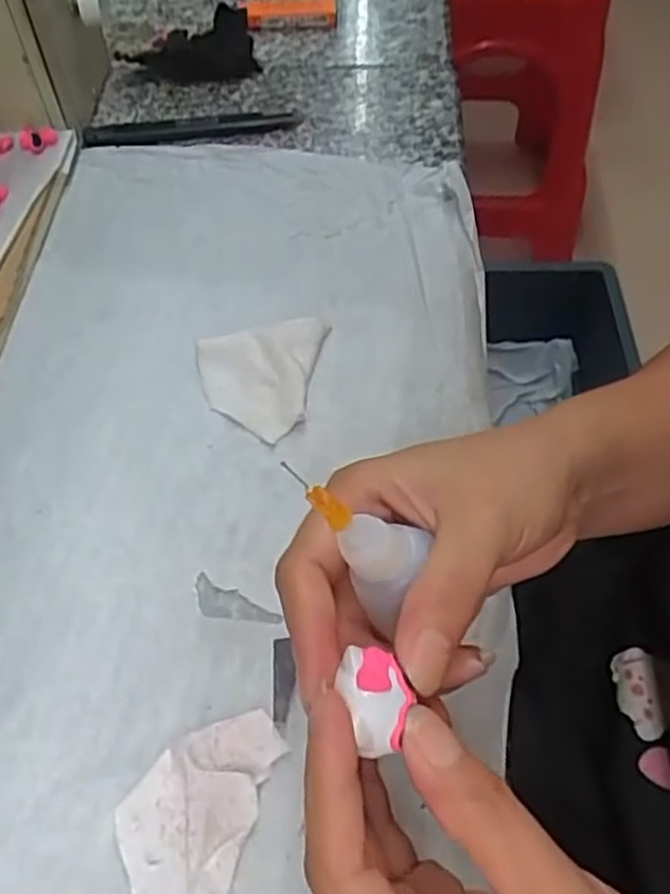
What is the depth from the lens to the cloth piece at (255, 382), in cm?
38.3
